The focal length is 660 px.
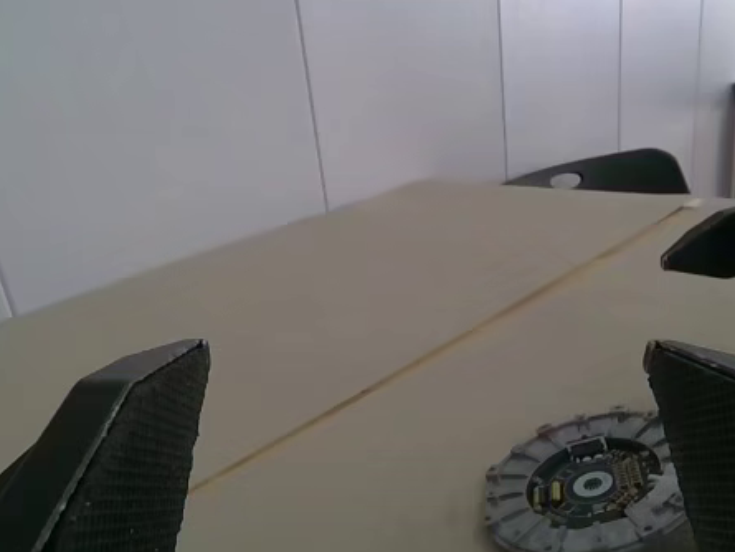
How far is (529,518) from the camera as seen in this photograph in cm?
23.1

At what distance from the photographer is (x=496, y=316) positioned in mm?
424

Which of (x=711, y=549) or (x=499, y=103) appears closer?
(x=711, y=549)

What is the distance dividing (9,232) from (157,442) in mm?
562

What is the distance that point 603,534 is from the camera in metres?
0.206

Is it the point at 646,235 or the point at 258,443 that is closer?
the point at 258,443

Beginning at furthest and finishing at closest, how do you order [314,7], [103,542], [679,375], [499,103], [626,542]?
[499,103] > [314,7] > [626,542] > [679,375] > [103,542]

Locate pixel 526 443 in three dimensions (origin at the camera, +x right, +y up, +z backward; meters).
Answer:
(0.068, -0.072, -0.273)

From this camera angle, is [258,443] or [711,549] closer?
[711,549]

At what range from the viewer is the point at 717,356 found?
0.088m

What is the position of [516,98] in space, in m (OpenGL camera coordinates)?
(0.220, 0.261, -0.969)

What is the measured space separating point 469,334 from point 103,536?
0.347 meters

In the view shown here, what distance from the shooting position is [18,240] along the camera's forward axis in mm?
568

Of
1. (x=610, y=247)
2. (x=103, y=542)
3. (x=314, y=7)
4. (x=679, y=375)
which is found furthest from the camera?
(x=314, y=7)

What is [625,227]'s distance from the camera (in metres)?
0.589

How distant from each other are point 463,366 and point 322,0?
1.732 ft

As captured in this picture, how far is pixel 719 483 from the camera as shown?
81 mm

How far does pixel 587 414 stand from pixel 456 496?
0.085 meters

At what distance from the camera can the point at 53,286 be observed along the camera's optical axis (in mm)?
597

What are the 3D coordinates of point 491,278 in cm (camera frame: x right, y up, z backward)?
(9.4, -0.3, -49.3)

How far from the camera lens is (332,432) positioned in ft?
1.015

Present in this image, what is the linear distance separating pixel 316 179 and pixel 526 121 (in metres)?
0.384

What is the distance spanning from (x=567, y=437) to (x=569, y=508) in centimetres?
4.2
